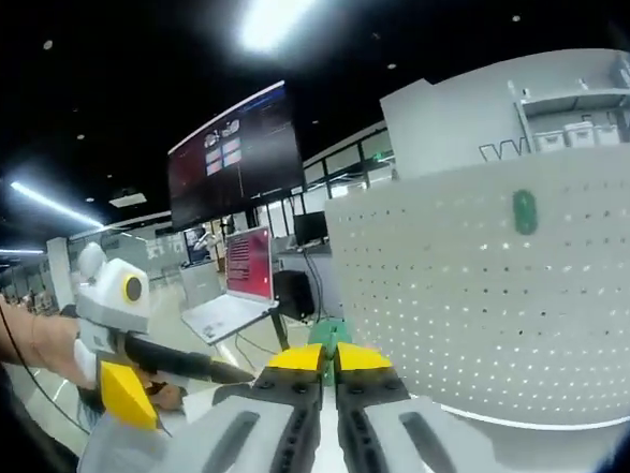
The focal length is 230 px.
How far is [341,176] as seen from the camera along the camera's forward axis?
4426 mm

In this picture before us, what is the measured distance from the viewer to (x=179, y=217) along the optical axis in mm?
778

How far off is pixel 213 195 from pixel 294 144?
33.2cm

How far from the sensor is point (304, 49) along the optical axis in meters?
1.684

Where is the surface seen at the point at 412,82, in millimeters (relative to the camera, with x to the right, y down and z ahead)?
(1201, -1958, 2176)

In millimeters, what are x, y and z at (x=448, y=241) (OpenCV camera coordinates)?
(155, 6, 233)

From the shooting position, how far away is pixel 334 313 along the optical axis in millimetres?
2528

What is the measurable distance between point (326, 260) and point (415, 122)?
2.039 m

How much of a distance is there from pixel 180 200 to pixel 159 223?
5393mm

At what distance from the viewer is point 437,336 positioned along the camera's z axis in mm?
260

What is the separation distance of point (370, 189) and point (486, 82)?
2.821m

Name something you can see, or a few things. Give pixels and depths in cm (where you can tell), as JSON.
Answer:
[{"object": "small green plastic hook", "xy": [325, 335]}, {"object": "white perforated pegboard panel", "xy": [484, 297], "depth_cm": 20.1}]

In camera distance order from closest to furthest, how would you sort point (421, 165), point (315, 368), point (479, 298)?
point (315, 368) → point (479, 298) → point (421, 165)

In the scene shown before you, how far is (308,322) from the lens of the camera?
2409mm

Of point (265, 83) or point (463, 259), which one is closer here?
point (463, 259)

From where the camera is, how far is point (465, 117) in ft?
6.322

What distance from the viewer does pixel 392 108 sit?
2.570 m

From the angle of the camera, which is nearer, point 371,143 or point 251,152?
point 251,152
